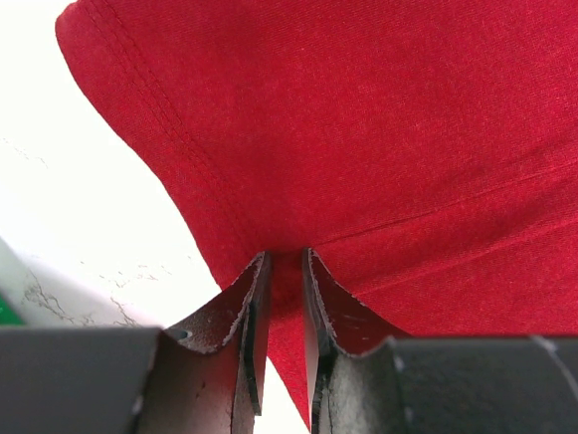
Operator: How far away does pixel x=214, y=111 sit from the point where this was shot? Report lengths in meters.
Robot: 0.131 m
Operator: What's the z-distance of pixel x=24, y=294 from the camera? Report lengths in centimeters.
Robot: 18.6 cm
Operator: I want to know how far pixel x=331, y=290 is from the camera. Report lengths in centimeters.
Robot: 10.4 cm
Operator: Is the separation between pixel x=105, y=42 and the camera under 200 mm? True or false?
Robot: true
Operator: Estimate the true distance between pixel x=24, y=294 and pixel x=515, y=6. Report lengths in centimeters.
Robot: 22.9 cm
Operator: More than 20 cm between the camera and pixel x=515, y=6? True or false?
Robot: false
